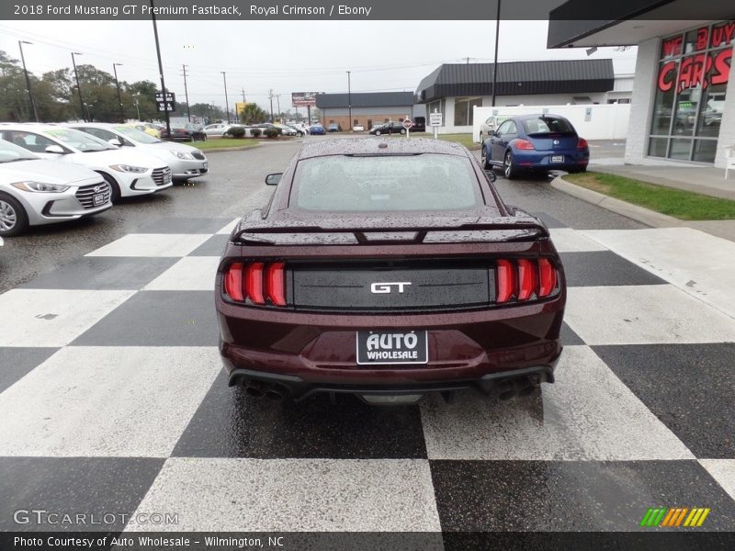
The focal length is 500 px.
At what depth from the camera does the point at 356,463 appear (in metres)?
2.56

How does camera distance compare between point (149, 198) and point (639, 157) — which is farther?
point (639, 157)

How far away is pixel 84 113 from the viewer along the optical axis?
67.4 m

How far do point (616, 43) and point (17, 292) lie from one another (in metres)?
17.8

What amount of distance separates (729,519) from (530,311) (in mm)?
1183

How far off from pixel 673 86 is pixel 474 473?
52.6 ft

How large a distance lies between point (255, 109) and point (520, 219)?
267ft

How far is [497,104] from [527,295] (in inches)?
1876

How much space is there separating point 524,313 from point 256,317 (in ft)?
4.25

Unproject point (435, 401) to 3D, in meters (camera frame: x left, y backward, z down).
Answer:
(-0.42, -3.12, 0.78)

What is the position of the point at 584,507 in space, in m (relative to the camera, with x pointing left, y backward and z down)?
(-0.96, -2.24, 1.03)

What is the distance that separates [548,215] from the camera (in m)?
8.64

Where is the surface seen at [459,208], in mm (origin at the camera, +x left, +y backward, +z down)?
(-554, -3029, -400)

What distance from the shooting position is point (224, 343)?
2.59 metres

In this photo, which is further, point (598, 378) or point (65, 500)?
point (598, 378)

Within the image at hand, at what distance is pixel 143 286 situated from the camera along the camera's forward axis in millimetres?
5336

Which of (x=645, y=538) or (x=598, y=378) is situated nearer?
(x=645, y=538)

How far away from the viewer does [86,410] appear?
303 centimetres

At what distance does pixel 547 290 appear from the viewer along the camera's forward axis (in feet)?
8.30

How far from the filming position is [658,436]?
8.95 feet

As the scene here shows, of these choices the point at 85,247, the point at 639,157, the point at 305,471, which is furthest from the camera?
the point at 639,157

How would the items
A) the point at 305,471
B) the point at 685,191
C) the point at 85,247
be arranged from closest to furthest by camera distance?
the point at 305,471
the point at 85,247
the point at 685,191

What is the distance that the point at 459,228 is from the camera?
99.1 inches
